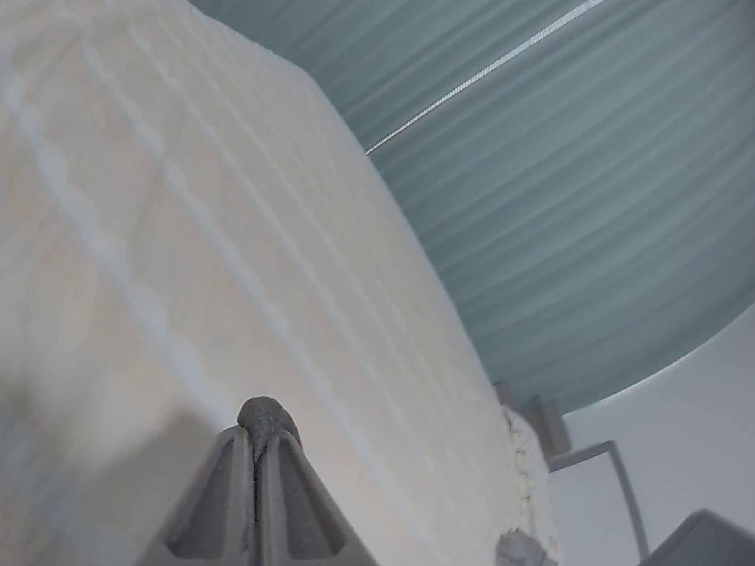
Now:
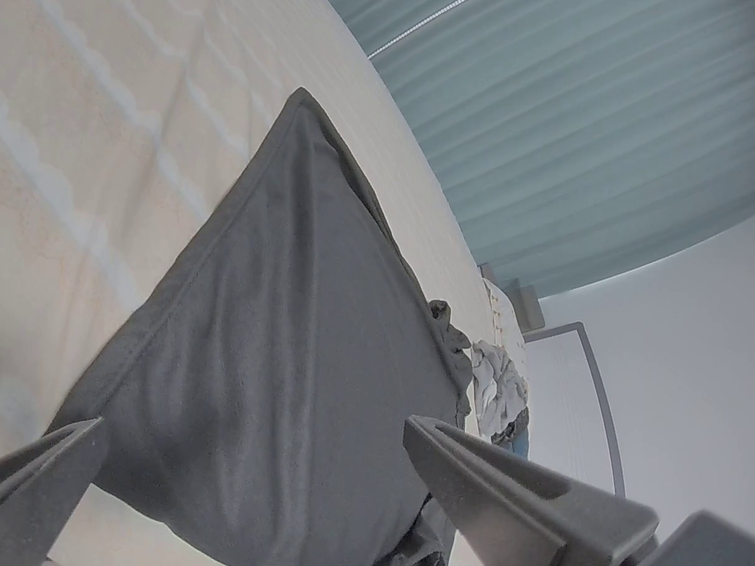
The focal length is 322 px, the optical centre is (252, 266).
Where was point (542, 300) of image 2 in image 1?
[567, 416]
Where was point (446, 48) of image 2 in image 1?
[457, 138]
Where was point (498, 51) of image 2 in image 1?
[516, 139]
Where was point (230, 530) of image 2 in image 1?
out of view
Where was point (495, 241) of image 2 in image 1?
[515, 356]
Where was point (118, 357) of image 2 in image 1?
out of view
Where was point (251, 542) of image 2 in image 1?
out of view
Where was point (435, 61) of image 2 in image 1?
[446, 154]
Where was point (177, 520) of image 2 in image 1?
out of view
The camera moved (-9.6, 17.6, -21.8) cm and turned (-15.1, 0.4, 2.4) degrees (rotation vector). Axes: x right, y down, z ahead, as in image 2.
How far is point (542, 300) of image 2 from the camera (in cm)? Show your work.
Same point in image 1: (567, 416)
Lens distortion: too large to triangulate
Depth by eye ≈ 153.6 cm
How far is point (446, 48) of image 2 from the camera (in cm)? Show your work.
Same point in image 1: (457, 138)
Lens distortion: too large to triangulate
Depth by eye ≈ 113.5 cm
